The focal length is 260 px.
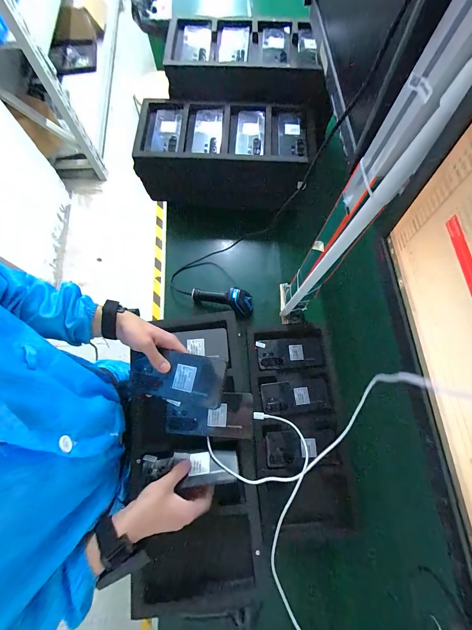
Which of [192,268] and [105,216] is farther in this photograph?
[105,216]

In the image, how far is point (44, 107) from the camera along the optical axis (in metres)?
1.419

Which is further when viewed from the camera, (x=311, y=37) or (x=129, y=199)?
(x=129, y=199)

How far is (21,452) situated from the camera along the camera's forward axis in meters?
0.256

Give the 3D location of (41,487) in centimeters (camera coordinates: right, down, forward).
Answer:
(-20.5, 18.1, 27.7)

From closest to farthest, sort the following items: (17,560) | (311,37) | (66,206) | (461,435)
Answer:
(461,435) → (17,560) → (311,37) → (66,206)

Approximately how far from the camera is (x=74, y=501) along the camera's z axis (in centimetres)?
32.4

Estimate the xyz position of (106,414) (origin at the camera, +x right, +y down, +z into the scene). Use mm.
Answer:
(-200, 153, 407)

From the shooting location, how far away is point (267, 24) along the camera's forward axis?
795mm

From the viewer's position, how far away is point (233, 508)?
1.514 feet

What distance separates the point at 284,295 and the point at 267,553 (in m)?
0.576

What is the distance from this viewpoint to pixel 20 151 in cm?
130.8

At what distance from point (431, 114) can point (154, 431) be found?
576mm

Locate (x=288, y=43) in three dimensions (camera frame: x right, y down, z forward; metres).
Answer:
(0.165, -0.846, 0.820)

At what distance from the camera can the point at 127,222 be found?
66.81 inches

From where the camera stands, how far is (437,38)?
7.90 inches

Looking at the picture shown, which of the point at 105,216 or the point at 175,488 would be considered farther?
the point at 105,216

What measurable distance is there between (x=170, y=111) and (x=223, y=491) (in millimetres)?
960

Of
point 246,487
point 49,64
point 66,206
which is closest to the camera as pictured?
point 246,487

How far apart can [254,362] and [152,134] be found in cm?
69.9

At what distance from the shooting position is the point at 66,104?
1.297 meters

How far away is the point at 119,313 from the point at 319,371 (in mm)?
510

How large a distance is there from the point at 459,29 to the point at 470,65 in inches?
0.97
